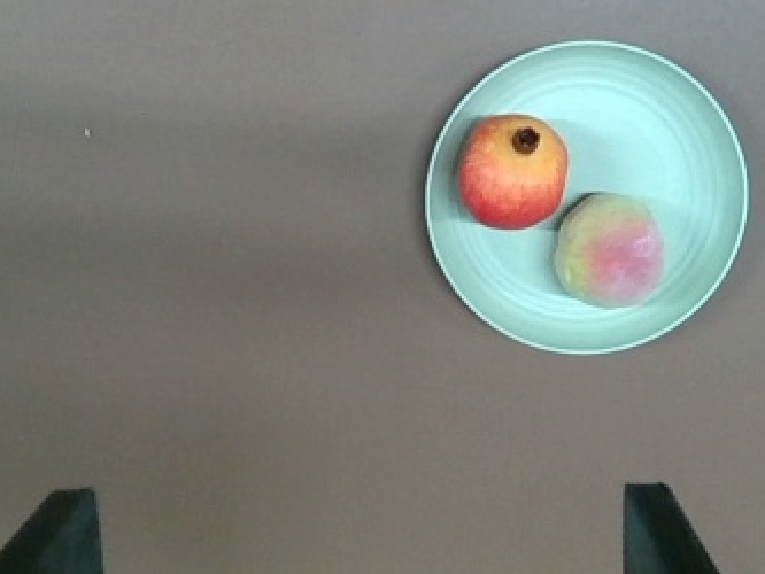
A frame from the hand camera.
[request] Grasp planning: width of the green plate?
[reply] The green plate is roughly 22.6 cm across.
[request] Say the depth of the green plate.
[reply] From where the picture was taken, the green plate is about 63.4 cm away.
